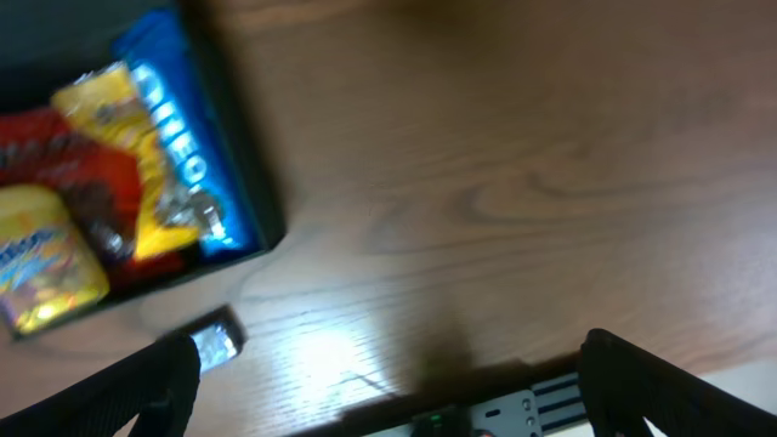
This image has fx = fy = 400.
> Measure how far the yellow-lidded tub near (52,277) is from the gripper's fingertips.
284 millimeters
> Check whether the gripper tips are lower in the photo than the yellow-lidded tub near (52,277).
yes
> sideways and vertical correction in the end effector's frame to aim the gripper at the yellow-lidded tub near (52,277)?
left: 228 millimeters and down: 77 millimeters
